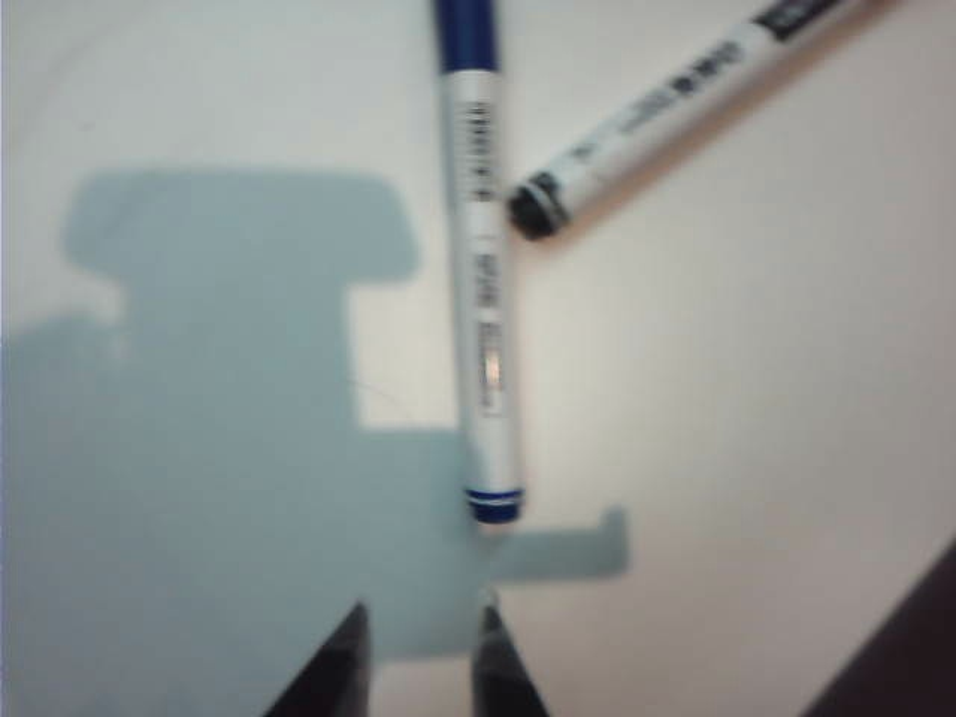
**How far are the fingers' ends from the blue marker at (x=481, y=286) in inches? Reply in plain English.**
3.9 inches away.

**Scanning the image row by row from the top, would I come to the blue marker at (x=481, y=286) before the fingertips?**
Yes.

